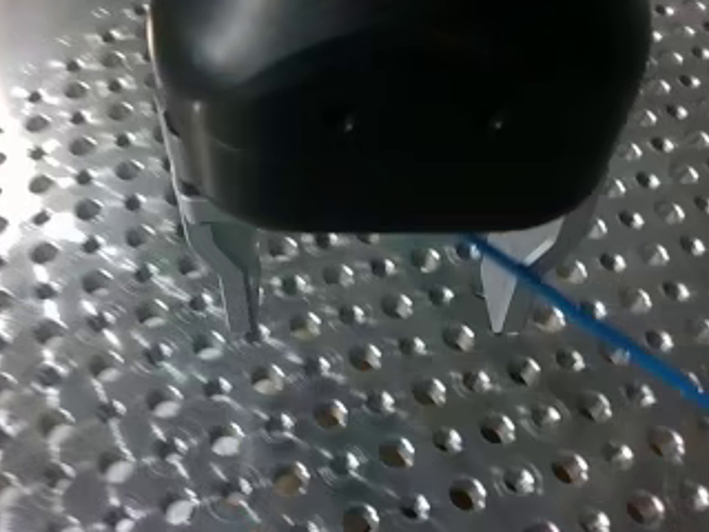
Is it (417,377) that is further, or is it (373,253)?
(373,253)

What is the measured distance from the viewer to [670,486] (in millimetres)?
176

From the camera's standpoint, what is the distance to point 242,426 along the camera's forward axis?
17.7 centimetres

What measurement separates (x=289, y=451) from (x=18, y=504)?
6.8 cm

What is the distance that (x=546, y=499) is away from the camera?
172mm

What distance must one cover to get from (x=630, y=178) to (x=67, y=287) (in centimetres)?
18.7

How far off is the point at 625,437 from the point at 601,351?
0.085 ft

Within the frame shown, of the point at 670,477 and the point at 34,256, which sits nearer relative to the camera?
the point at 670,477

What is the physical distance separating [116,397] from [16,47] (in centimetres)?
15.4

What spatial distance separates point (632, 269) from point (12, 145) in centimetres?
20.8

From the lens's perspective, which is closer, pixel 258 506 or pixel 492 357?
pixel 258 506

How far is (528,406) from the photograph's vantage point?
186mm

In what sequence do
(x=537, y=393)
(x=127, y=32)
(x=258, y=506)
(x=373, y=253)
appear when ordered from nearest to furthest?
(x=258, y=506)
(x=537, y=393)
(x=373, y=253)
(x=127, y=32)

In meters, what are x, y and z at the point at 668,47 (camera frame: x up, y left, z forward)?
(0.087, -0.125, 0.278)

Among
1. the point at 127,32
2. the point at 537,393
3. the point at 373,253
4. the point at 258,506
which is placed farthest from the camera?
the point at 127,32

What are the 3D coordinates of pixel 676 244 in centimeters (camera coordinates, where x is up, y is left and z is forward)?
(0.7, -10.2, 22.0)

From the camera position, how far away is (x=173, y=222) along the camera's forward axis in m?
0.213

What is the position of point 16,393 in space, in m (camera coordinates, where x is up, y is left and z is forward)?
(-0.034, 0.091, 0.178)

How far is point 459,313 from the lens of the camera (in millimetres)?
201

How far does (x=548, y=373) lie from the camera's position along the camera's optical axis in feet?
0.630

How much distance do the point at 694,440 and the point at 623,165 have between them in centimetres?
9.8

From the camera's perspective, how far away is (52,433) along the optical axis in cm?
17.3

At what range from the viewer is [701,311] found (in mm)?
207
